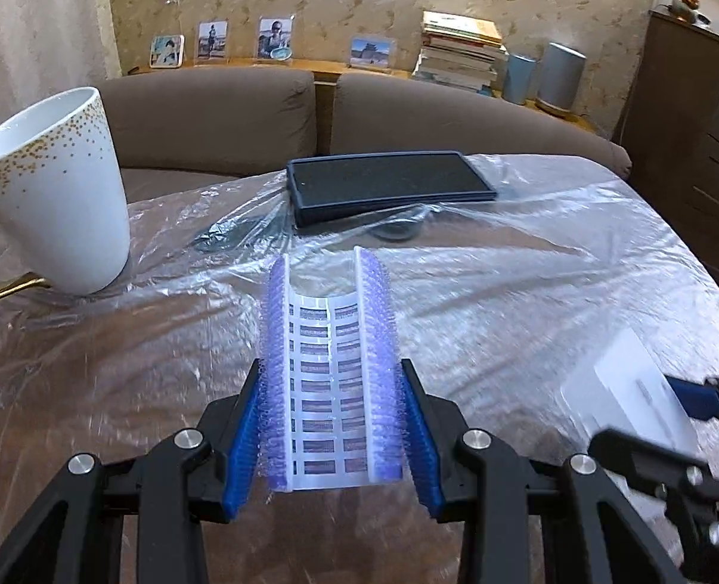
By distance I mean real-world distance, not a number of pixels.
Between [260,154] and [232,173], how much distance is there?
13.0 cm

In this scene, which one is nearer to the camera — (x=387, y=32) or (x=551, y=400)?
(x=551, y=400)

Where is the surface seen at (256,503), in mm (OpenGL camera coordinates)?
(-42, -91, -134)

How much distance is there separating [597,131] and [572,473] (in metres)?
1.383

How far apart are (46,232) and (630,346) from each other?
11.51 inches

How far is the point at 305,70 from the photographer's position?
37.48 inches

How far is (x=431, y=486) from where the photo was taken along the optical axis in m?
0.074

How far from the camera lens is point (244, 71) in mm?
935

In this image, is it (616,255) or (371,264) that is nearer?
(371,264)

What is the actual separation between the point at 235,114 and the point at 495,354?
3.523ft

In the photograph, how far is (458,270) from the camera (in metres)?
0.240

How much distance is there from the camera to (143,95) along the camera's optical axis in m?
0.962

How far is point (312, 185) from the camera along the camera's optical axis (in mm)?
261

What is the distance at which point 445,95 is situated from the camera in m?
0.892

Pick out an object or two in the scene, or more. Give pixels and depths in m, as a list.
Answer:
- dark tablet (387,184): 0.274 m
- white tray (625,389): 0.117 m
- brown sofa (393,110): 0.927 m
- purple-and-white bristly plastic strip (331,365): 0.103 m

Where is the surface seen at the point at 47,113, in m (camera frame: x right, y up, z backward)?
(-0.192, 0.112, -0.145)

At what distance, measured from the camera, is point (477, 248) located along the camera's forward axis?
25.4 centimetres
